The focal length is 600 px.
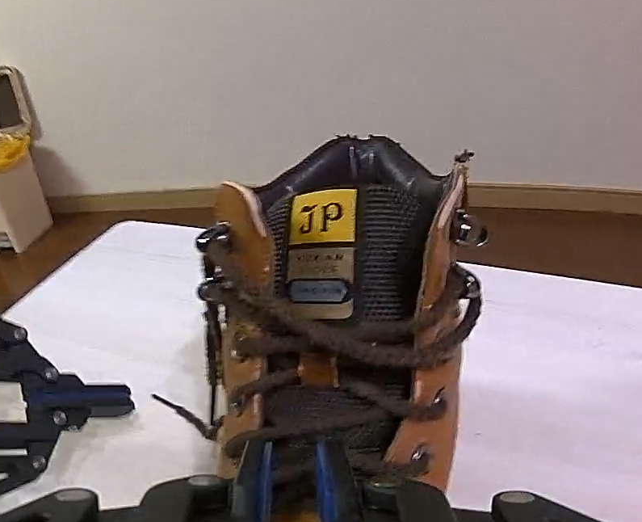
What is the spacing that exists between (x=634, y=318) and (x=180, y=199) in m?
2.048

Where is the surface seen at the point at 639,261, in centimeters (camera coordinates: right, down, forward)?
(92.7, -1.7, 156.3)

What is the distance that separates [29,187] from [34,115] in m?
0.299

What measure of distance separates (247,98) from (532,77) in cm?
92.3

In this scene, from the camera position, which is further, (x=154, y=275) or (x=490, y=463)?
(x=154, y=275)

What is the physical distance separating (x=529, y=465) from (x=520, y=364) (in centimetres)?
7.9

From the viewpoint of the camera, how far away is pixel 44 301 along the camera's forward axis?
0.520 meters

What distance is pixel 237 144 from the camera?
2.064m

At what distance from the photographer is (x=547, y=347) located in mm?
362

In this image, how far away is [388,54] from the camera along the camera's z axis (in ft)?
5.713

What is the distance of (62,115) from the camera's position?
2.182 m

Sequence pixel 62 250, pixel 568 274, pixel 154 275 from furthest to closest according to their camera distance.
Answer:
1. pixel 62 250
2. pixel 568 274
3. pixel 154 275

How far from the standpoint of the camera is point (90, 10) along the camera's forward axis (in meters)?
1.884

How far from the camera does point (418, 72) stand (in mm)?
1745

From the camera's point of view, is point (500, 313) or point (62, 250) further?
point (62, 250)

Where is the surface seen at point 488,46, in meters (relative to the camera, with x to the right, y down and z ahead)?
(0.495, -0.638, 1.638)

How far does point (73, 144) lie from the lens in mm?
2254

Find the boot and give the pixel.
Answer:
(337, 334)
